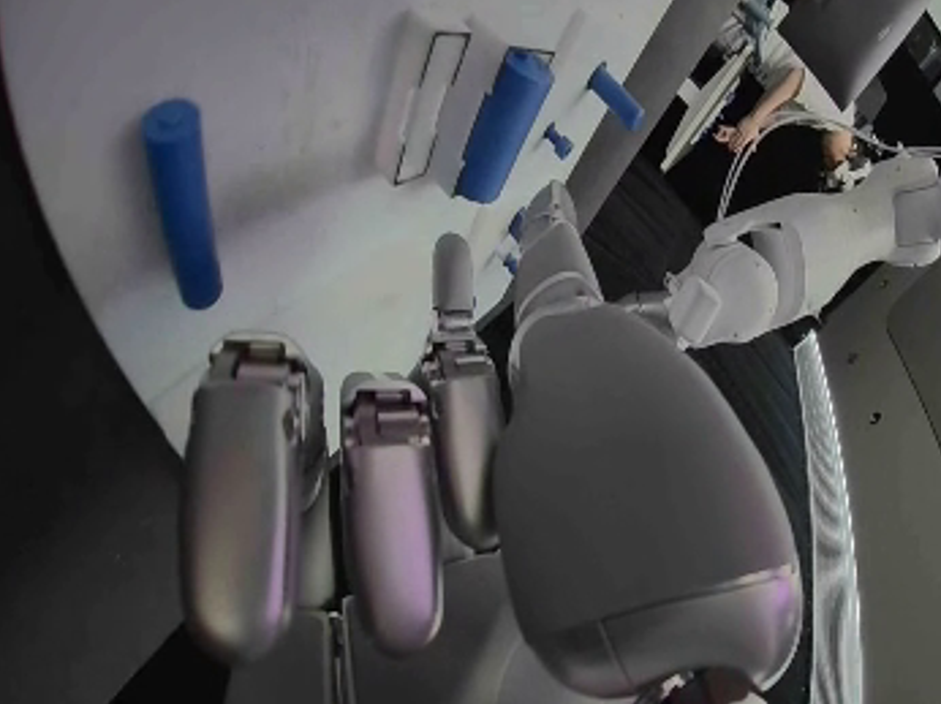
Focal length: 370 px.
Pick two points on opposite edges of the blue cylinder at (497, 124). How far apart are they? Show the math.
Physical span ≈ 2.1 cm
Endpoints: (477, 115), (524, 137)
Span in the image = √((524 - 477)² + (137 - 115)²) = 52 px
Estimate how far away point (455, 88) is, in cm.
12.3
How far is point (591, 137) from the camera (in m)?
0.373
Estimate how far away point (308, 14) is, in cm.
7.1
